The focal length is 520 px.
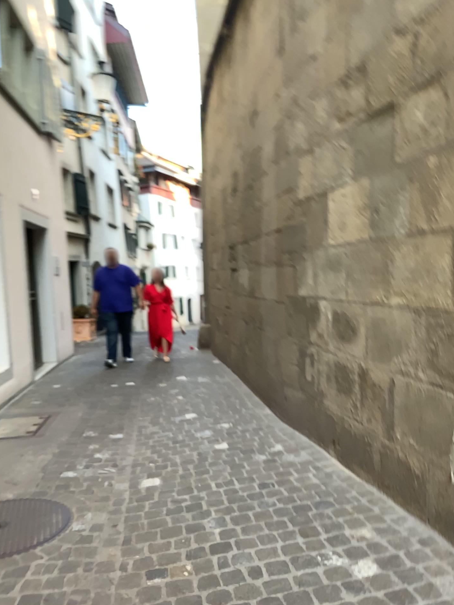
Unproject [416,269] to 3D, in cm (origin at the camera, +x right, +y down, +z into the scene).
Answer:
(91, -16, 247)

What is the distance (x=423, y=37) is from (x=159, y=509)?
2.69 m

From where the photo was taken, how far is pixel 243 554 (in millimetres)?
2304

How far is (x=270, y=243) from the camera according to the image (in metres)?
4.46

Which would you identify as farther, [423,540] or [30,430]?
[30,430]

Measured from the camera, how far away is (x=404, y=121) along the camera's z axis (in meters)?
2.54

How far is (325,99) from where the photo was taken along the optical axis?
135 inches

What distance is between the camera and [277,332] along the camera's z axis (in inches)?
172

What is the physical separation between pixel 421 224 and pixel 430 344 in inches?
22.2

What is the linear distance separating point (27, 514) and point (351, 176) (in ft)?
8.75

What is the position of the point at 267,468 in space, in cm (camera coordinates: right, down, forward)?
(25, 104, 326)

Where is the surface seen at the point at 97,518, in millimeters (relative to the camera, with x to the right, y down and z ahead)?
(-687, 1147, 2757)

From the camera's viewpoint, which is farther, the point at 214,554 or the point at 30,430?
the point at 30,430

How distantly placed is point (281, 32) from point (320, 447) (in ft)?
10.3

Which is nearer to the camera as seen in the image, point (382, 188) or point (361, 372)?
point (382, 188)

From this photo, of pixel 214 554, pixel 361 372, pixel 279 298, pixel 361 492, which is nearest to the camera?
pixel 214 554

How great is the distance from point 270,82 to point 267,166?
69cm

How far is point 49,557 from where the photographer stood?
94.6 inches

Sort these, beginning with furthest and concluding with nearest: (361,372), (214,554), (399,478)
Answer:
1. (361,372)
2. (399,478)
3. (214,554)

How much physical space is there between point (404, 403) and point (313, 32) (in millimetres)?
2503

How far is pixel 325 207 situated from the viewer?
11.3ft

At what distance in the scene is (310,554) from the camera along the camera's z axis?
7.42 feet

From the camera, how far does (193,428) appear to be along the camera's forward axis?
429 cm
